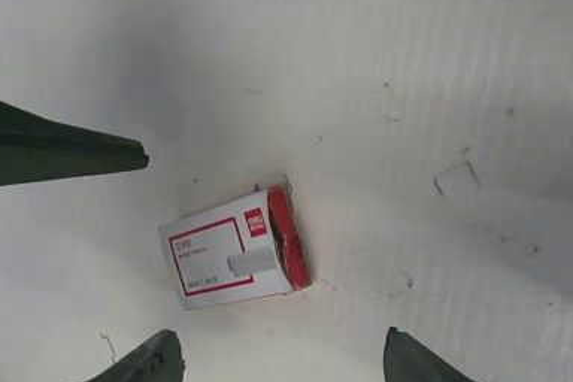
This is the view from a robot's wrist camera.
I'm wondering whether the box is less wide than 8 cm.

yes

